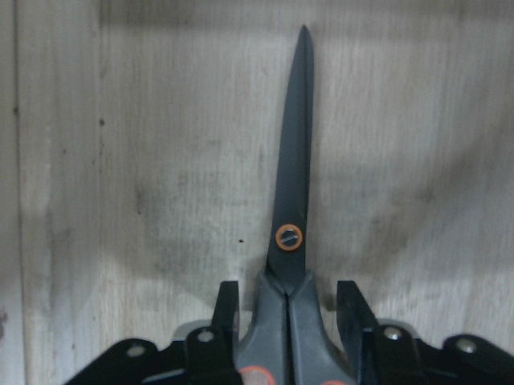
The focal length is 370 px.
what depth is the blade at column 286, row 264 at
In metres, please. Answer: 0.146 metres
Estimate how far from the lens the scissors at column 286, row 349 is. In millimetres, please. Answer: 138 millimetres
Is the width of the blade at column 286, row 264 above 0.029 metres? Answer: no
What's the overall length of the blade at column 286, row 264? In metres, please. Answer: 0.094 metres
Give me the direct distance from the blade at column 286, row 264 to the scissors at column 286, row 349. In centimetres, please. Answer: 3.1 centimetres
